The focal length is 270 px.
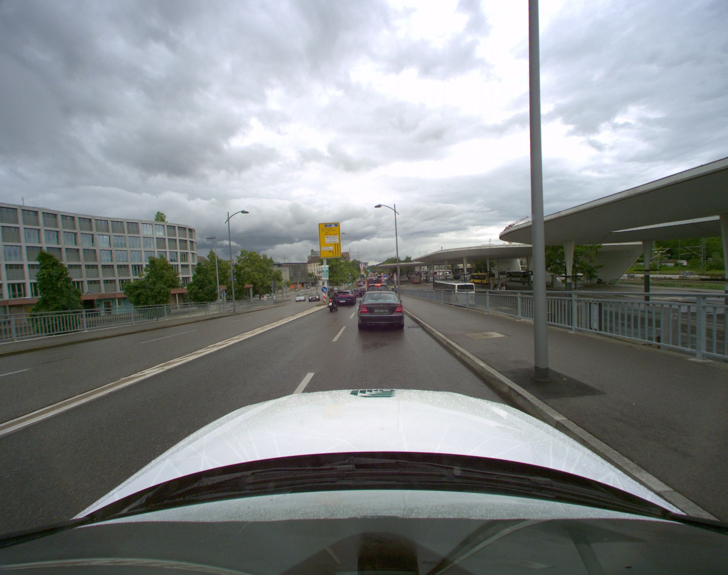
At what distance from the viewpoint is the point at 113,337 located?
1146cm

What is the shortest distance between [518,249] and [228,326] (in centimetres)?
3699

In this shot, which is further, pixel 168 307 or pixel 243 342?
pixel 168 307

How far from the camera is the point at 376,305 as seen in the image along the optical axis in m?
9.27

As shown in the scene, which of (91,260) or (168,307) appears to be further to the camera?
(91,260)

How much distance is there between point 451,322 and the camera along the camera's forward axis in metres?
9.64

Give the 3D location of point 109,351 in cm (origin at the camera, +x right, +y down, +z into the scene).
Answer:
(-756, 188, 794)

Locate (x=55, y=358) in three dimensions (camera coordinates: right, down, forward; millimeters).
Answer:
(-8333, 1904, 7229)

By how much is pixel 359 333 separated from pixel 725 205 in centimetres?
1386

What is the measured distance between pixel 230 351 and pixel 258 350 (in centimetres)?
69

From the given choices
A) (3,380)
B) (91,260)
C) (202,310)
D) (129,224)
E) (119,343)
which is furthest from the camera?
(129,224)

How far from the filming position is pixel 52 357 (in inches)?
294

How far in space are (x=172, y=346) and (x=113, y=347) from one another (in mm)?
2341

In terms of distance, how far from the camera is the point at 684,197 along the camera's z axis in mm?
9674

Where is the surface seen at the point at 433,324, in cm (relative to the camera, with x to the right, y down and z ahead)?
(224, 134, 953)

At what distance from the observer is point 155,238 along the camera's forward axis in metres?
73.6

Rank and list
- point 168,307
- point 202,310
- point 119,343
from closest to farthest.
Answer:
point 119,343 → point 168,307 → point 202,310

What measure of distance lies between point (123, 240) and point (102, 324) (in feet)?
247

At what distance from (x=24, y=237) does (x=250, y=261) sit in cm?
4317

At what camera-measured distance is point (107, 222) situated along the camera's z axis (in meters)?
66.7

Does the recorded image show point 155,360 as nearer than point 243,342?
Yes

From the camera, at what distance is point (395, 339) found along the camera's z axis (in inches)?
314

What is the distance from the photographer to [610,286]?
49416 mm
